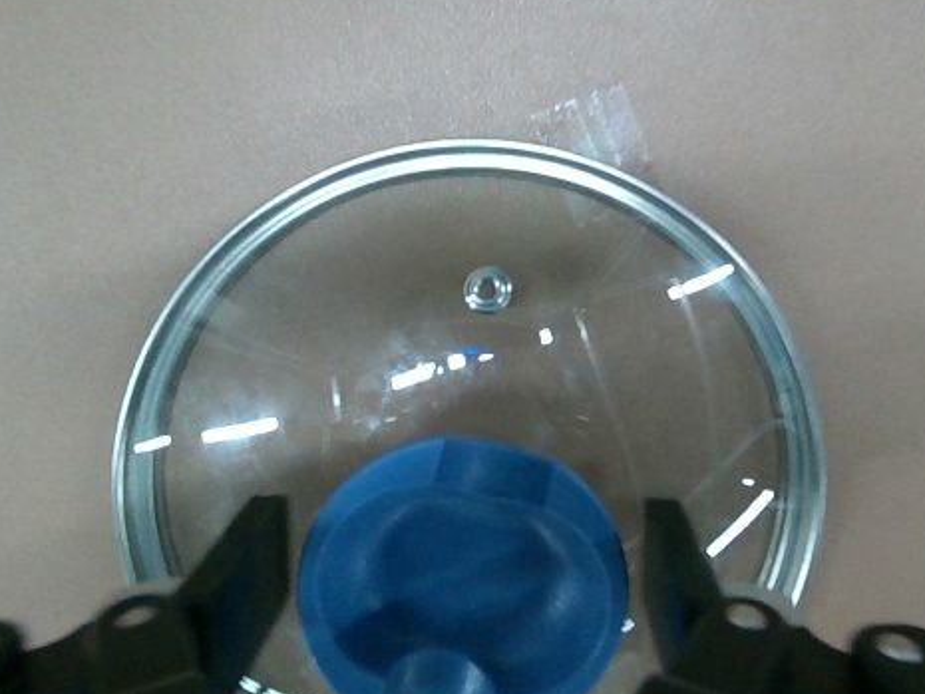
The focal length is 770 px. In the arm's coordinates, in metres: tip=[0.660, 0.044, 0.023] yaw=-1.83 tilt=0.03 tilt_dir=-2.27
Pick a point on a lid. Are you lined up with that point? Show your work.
Lid: pixel (516, 295)
Spot straight below the gripper: (467, 526)
Gap right in the image ≈ 0.012 m
Gap up in the image ≈ 0.046 m
Image right, in the arm's axes = (cos(yaw), sin(yaw)) = (cos(-1.83), sin(-1.83)) = (-0.256, -0.967)
Image up, in the arm's axes = (-sin(yaw), cos(yaw)) = (0.967, -0.256)
Move = gap right * image right + gap up * image up = 0.012 * (-0.256, -0.967) + 0.046 * (0.967, -0.256) = (0.041, -0.023) m
New position = tip + move = (0.660, 0.044) + (0.041, -0.023) = (0.701, 0.021) m
Length of the move = sqrt(0.041^2 + (-0.023)^2) = 0.047 m
Lined up (within 0.02 m)? 0.047 >= 0.02, so no
